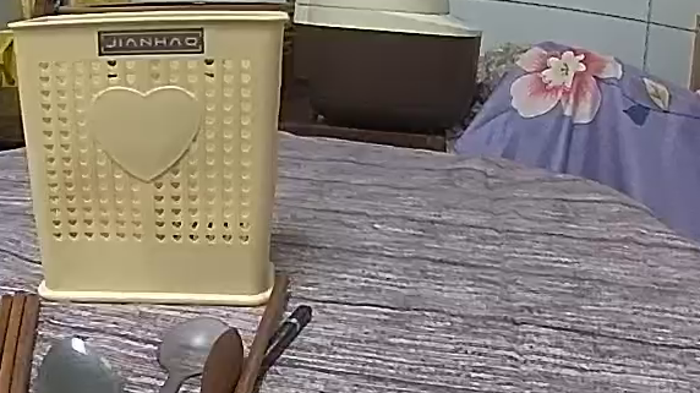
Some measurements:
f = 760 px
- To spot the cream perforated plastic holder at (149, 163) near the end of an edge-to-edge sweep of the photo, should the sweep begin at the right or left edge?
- Right.
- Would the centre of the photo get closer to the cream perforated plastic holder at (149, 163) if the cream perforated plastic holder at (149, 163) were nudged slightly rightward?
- Yes.
